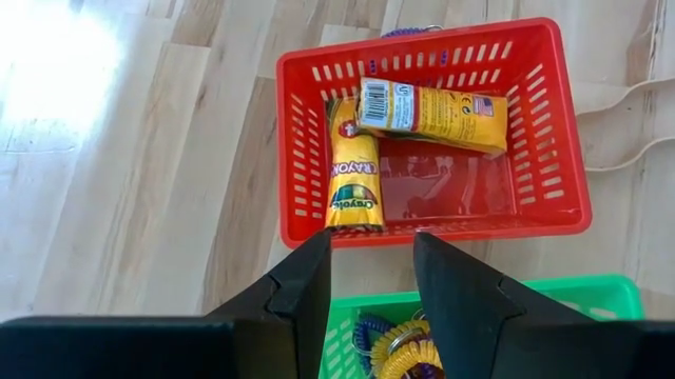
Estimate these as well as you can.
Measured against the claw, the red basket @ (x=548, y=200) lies right.
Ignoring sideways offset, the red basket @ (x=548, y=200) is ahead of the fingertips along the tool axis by 0.07 m.
